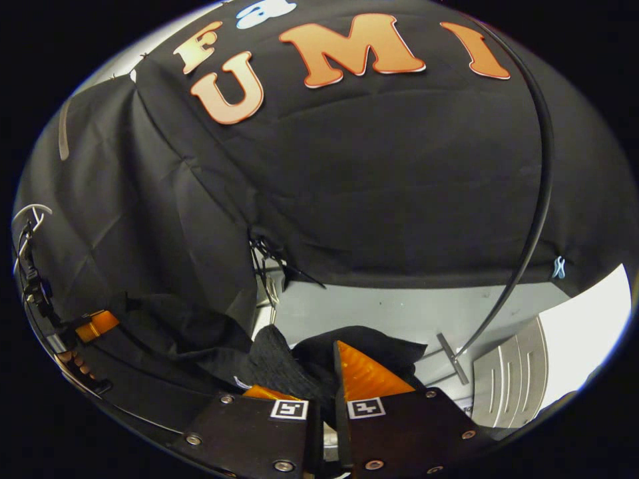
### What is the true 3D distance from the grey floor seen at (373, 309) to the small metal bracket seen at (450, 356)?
about 50.3 cm

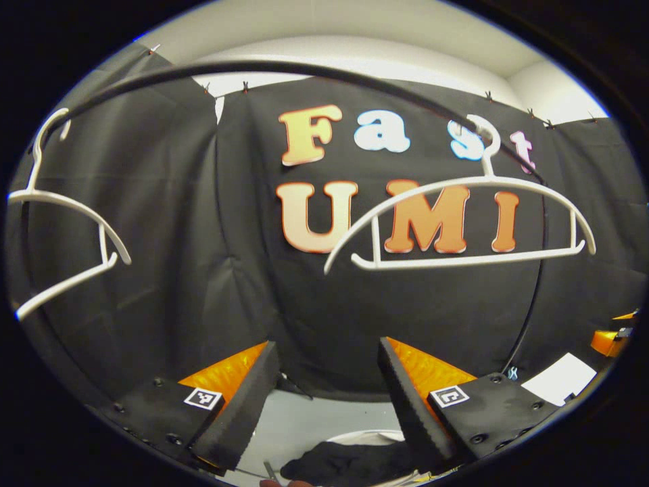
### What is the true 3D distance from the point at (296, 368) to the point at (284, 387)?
about 24.1 cm

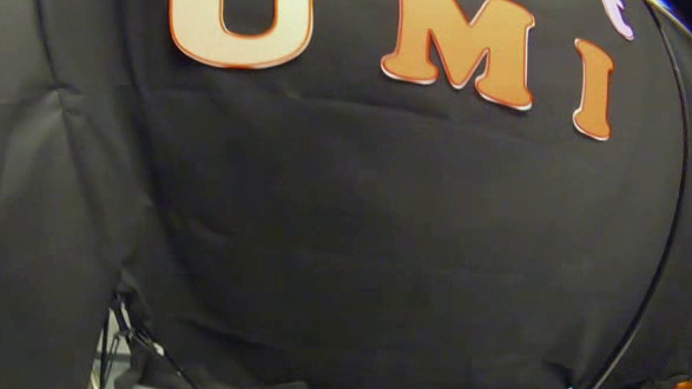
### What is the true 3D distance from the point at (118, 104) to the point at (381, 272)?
about 80.3 cm

